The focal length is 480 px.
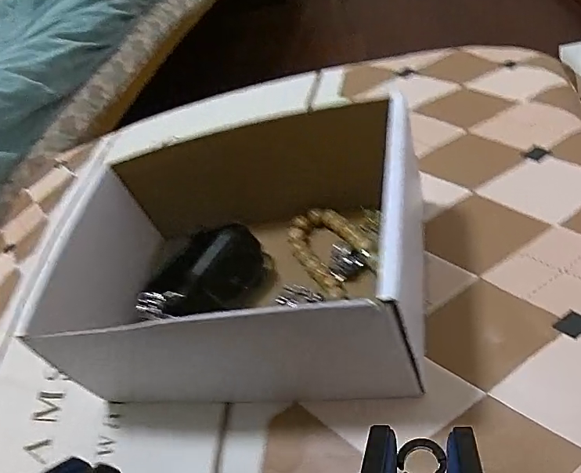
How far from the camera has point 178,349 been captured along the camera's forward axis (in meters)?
0.182

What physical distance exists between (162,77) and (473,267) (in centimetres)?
188.9

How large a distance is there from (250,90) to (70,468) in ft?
1.163

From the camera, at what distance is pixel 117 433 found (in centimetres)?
23.3

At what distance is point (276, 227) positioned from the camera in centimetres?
28.6

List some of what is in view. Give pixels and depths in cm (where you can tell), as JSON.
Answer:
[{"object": "teal blanket", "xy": [9, 99]}, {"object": "small dark ring", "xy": [422, 461]}, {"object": "brown checkered cloth", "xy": [550, 287], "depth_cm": 19.6}, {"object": "open white cardboard box", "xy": [236, 358], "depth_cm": 18.1}]

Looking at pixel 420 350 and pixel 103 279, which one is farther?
pixel 103 279

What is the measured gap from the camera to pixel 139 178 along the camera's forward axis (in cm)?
28.4

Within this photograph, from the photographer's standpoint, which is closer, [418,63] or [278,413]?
[278,413]

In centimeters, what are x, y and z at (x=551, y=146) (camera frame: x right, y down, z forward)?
(15.2, -6.0, 25.8)

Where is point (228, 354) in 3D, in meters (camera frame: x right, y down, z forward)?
(-0.025, 0.044, 0.179)

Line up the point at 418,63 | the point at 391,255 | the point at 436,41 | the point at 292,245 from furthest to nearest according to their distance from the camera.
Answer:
the point at 436,41 → the point at 418,63 → the point at 292,245 → the point at 391,255

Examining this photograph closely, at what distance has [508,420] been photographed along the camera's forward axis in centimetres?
16.4

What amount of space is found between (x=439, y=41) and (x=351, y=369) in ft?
4.622

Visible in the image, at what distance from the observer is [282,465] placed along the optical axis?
0.617 feet

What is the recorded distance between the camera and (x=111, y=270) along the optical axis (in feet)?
0.894

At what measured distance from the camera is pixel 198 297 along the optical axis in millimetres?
241

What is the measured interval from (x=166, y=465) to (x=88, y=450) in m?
0.059
